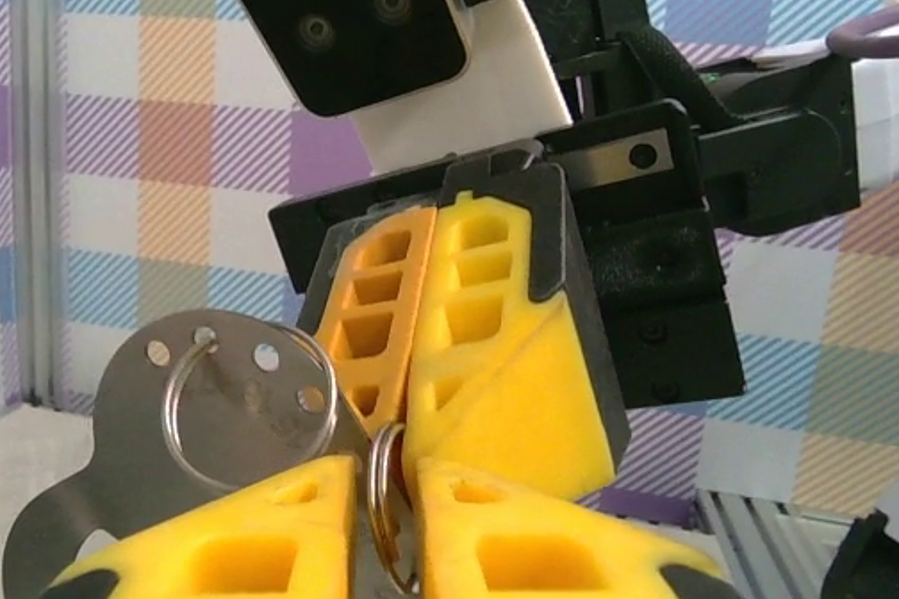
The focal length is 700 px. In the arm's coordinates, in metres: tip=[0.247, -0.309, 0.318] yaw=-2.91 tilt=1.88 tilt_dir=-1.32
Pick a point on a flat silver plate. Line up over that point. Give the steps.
Flat silver plate: pixel (104, 471)
Spot straight below the gripper: (384, 497)
Gap right in the image ≈ -0.043 m
Gap up in the image ≈ 0.016 m
Image right, in the arm's axes = (cos(yaw), sin(yaw)) = (cos(-2.91), sin(-2.91)) = (-0.973, -0.230)
Image up, in the arm's axes = (-sin(yaw), cos(yaw)) = (0.230, -0.973)
Move = gap right * image right + gap up * image up = -0.043 * (-0.973, -0.230) + 0.016 * (0.230, -0.973) = (0.046, -0.006) m
New position = tip + move = (0.247, -0.309) + (0.046, -0.006) = (0.293, -0.315) m
Length of the move = sqrt(0.046^2 + (-0.006)^2) = 0.046 m
Lined up to begin with (within 0.02 m)? 0.046 >= 0.02, so no
